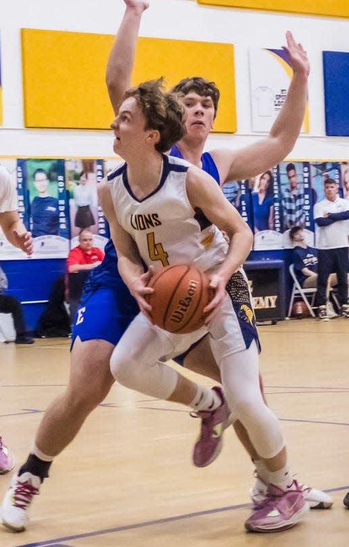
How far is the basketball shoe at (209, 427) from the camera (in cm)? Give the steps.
Edge pixels: (214, 386), (206, 467)
Actual size parallel to the image plane ≈ 29.9 cm
Size in pixels = √((214 - 206)² + (467 - 386)²) = 81 px
Focal length ≈ 930 px
Distance from the camera = focal length × actual size / size in pixels = 930 × 29.9 / 81 = 343.3 cm
